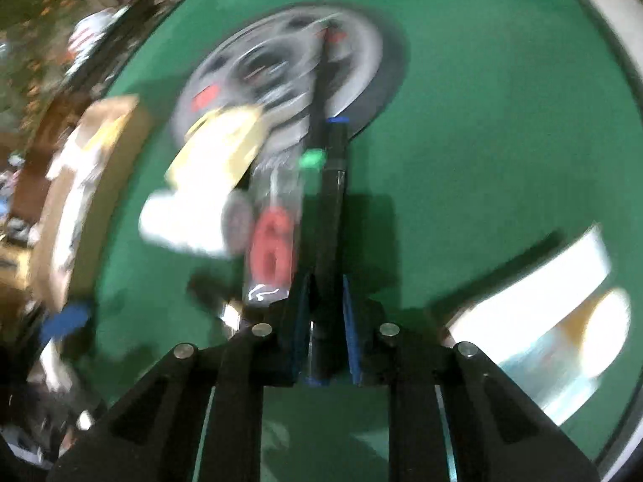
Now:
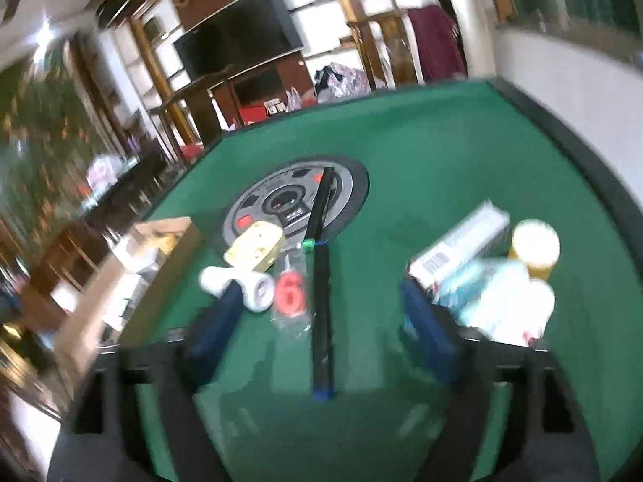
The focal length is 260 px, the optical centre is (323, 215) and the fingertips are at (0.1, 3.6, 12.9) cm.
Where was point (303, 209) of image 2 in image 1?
[295, 85]
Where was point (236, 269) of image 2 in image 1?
[180, 193]
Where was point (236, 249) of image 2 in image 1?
[185, 156]
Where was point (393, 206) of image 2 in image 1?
[440, 115]
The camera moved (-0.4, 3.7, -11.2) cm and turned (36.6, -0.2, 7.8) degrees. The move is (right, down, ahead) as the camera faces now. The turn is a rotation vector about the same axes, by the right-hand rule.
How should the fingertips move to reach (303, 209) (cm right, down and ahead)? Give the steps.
Match in image 1: (295, 85)
Lens distortion: too large to triangulate
Depth by eye ≈ 31.2 cm
Right of the camera ≈ -2.3 cm
Down from the camera ≈ -0.6 cm
From the fingertips = (right, down, depth) - fingertips = (-2.3, -0.6, 31.2) - (0.1, 3.6, 12.9) = (-2.4, -4.2, 18.3) cm
Would the fingertips close on that exact spot? no
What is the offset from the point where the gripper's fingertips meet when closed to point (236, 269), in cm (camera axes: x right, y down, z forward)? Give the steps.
Match in image 1: (180, 193)
Lens distortion: large, but it has little effect on this depth
With the camera's turn undone = (180, 193) rotated by (-36.6, 0.2, -7.8) degrees = (163, 402)
Disparity in y = 402 - 269 = 133 px
Pixels from centre = 402 - 215 = 187 px
Depth = (focal length · move down - pixels from centre · move ahead) / disparity = (260 · 3.7 - 187 · (-11.2)) / 133 = (962 - (-2094.4)) / 133 = 3056.4 / 133 = 23.0 cm
Right of the camera ≈ -8.1 cm
Down from the camera ≈ 5.1 cm
From the fingertips = (right, down, depth) - fingertips = (-8.1, 5.1, 23.0) - (0.1, 3.6, 12.9) = (-8.2, 1.5, 10.1) cm
Would the fingertips close on that exact spot? no
